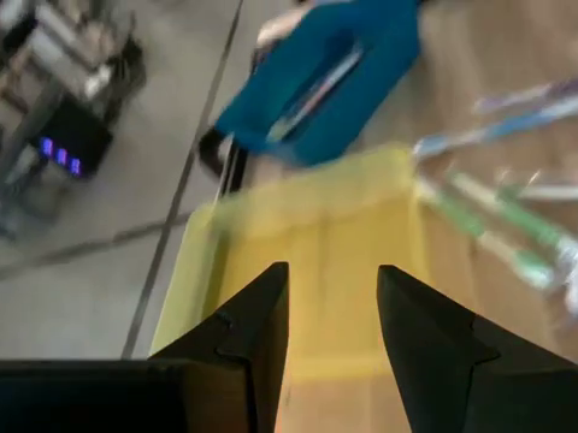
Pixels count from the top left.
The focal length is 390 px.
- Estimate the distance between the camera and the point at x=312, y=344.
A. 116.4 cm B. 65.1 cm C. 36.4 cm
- C. 36.4 cm
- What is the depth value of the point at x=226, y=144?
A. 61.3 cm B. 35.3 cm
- A. 61.3 cm
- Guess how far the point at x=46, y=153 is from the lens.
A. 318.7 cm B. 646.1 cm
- A. 318.7 cm
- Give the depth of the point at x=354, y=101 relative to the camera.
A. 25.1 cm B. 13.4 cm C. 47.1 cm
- C. 47.1 cm
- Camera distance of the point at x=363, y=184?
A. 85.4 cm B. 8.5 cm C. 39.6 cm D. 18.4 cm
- C. 39.6 cm
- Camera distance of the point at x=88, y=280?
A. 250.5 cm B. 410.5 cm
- A. 250.5 cm
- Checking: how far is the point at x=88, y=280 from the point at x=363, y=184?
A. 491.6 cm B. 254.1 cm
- B. 254.1 cm
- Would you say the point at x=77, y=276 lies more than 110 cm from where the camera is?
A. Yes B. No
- A. Yes
